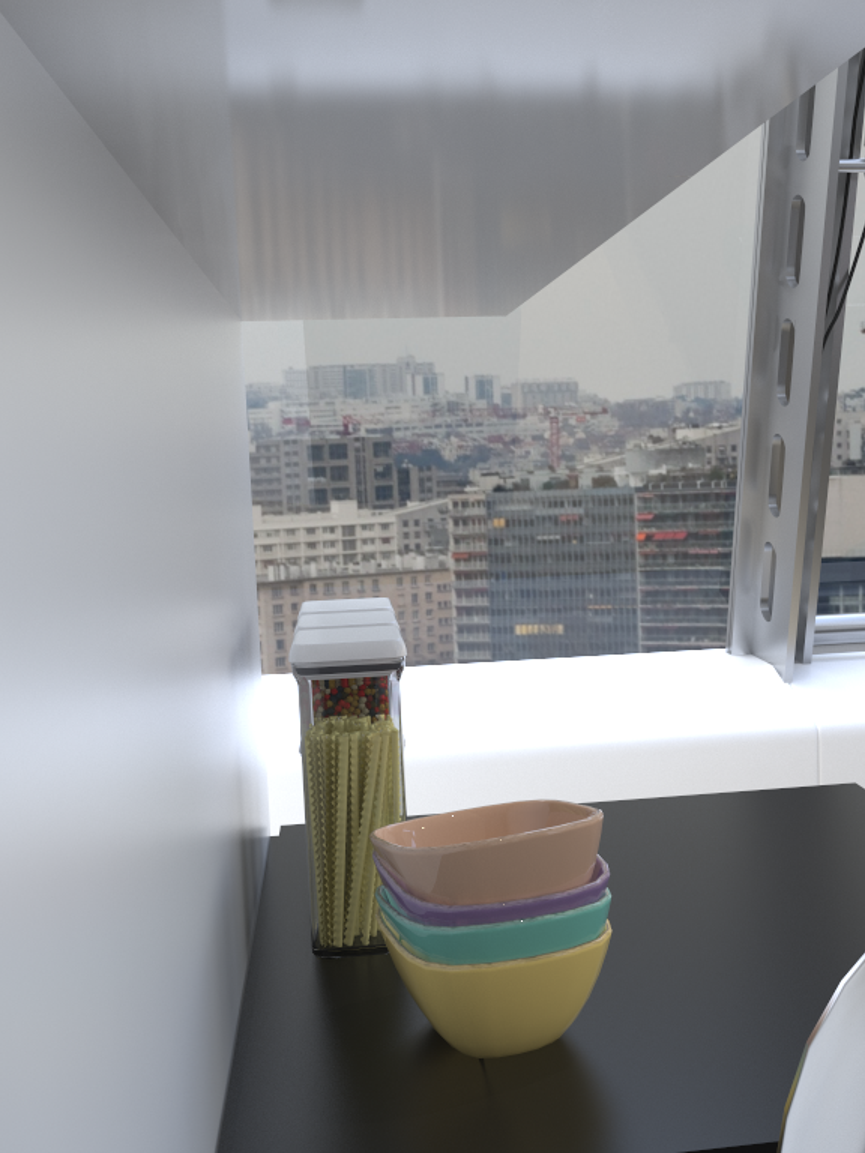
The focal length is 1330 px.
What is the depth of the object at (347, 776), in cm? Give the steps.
Opposite edges: (345, 599), (363, 952)
Physical size ≈ 39.0 cm
Size in the image = sqrt((363 - 345)^2 + (952 - 599)^2) = 353 px
Distance = focal length * physical size / size in the image = 1330 * 39.0 / 353 = 146.9 cm
